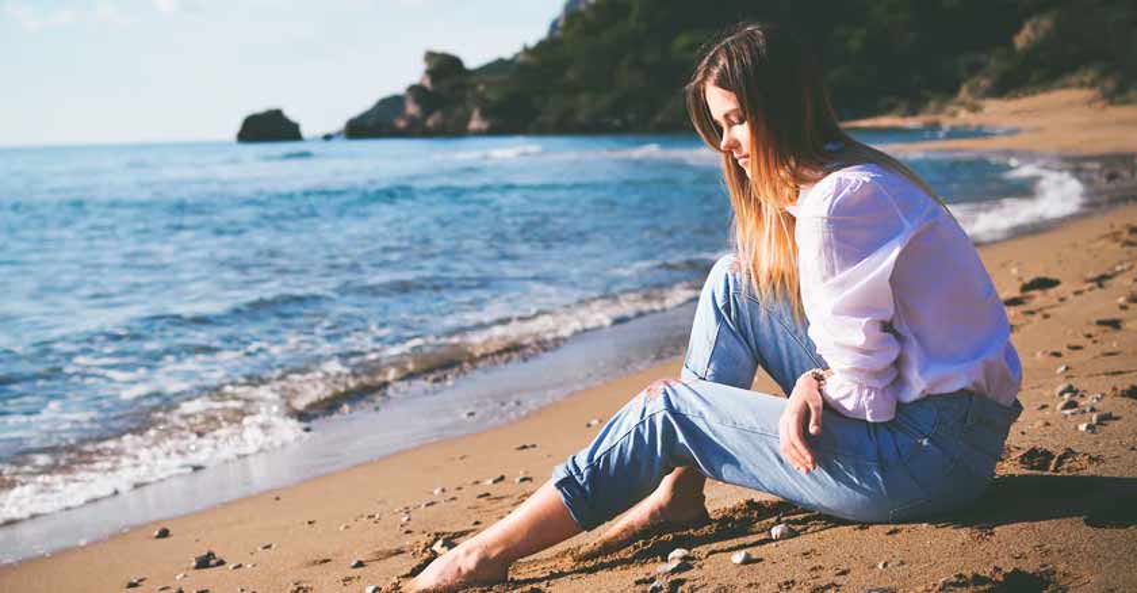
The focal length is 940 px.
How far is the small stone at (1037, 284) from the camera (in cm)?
693.0
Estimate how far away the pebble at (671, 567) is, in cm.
259.6
